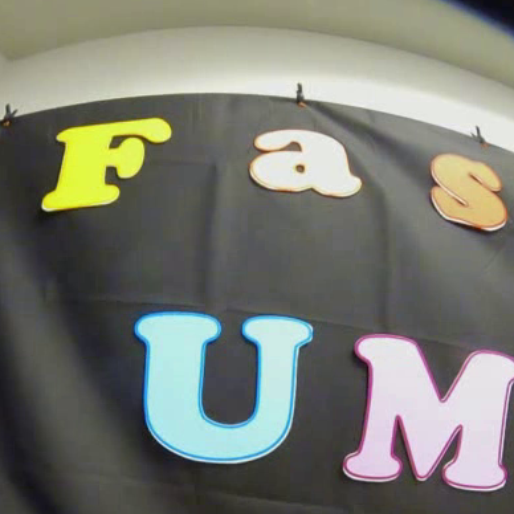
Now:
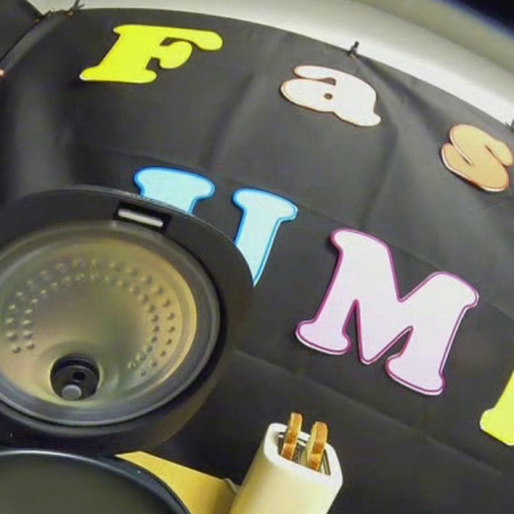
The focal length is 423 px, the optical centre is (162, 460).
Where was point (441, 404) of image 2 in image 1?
[506, 494]
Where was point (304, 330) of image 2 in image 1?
[351, 464]
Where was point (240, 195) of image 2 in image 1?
[249, 326]
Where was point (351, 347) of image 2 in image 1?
[403, 468]
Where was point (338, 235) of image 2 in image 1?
[362, 345]
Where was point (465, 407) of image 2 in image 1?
out of view
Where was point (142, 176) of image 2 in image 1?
[143, 327]
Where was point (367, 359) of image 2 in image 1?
[422, 475]
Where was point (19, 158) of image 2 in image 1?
[11, 321]
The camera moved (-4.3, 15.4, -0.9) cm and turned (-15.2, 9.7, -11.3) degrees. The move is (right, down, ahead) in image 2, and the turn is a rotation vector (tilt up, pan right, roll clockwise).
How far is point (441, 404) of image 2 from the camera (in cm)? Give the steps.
Same point in image 1: (506, 494)
Lens distortion: too large to triangulate
Estimated depth ≈ 76.8 cm
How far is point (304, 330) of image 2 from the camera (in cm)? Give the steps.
Same point in image 1: (351, 464)
Lens distortion: too large to triangulate
Estimated depth ≈ 75.7 cm
